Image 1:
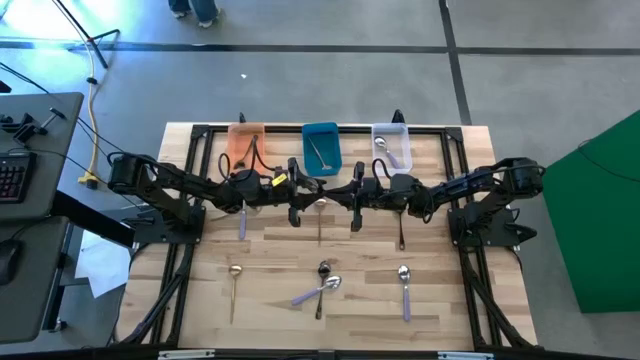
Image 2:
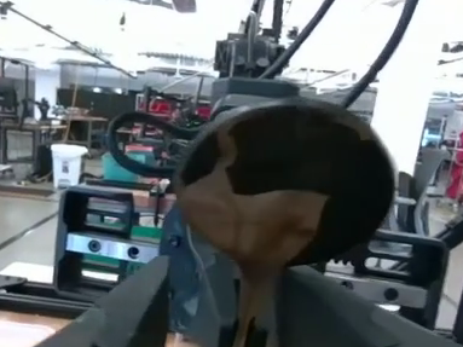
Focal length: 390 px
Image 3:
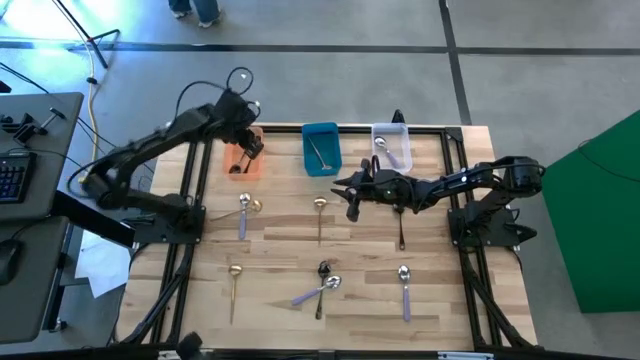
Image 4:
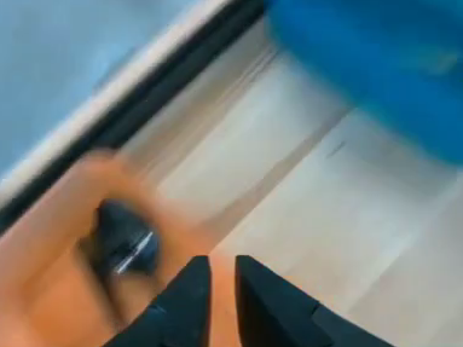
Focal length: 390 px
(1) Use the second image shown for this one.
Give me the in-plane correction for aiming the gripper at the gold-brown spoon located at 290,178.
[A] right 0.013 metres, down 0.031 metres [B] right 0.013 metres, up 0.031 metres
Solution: B
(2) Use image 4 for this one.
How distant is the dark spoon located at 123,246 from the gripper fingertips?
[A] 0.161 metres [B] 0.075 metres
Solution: A
